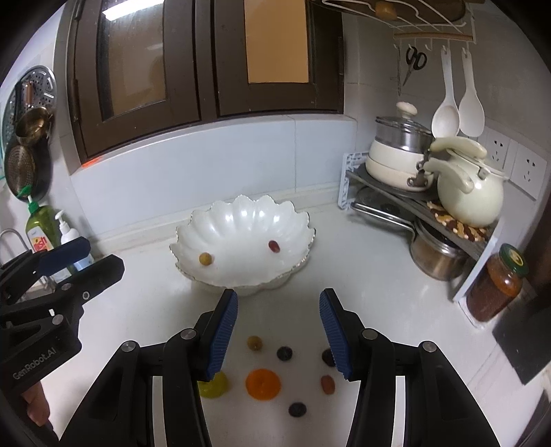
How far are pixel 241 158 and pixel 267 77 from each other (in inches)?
9.39

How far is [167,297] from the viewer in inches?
14.24

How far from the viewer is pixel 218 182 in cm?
49.3

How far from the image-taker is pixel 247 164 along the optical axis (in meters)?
0.489

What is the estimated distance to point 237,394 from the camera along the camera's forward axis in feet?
0.748

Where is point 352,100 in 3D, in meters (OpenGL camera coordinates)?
(0.208, 0.384, -0.484)

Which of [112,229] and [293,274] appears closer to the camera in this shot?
[293,274]

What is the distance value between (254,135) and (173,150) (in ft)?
0.626

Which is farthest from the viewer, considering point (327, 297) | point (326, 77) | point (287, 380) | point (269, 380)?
point (326, 77)

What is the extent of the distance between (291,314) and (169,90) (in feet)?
1.837

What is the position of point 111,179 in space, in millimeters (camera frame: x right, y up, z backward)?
(-404, 136, -380)

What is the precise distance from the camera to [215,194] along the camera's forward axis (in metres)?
0.509

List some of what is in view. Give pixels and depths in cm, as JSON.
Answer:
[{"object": "counter", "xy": [361, 275], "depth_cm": 39.7}, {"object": "orange", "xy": [261, 383], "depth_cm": 21.6}]

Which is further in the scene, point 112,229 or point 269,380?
point 112,229

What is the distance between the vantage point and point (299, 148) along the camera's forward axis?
50.5 centimetres

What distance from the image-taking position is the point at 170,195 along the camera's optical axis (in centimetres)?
46.7

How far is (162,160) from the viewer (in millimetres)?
410

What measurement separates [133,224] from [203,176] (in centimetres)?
23.5
